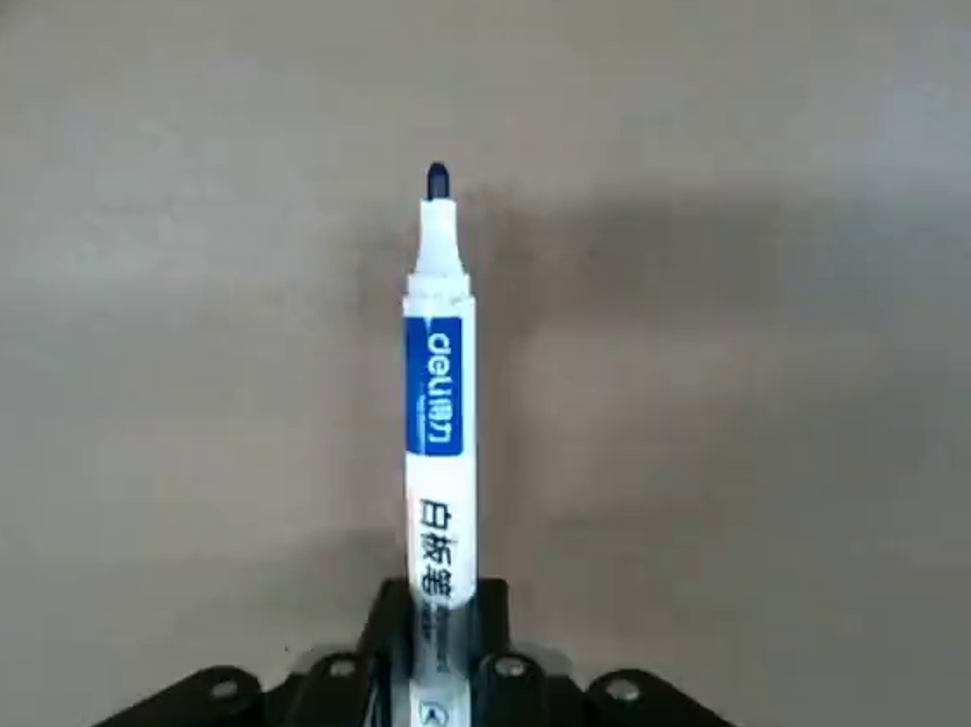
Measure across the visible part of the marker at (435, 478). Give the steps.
Physical size ≈ 1.4 cm
Endpoints: (406, 478), (476, 478)
Size in pixels = 476 − 406 = 70 px
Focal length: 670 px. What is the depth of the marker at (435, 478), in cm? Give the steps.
Distance = focal length × physical size / size in pixels = 670 × 1.4 / 70 = 13.4 cm
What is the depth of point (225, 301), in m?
0.17
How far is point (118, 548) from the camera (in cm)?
18.4
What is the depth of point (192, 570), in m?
0.19
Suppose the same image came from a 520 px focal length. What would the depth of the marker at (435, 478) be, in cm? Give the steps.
Distance = focal length × physical size / size in pixels = 520 × 1.4 / 70 = 10.4 cm
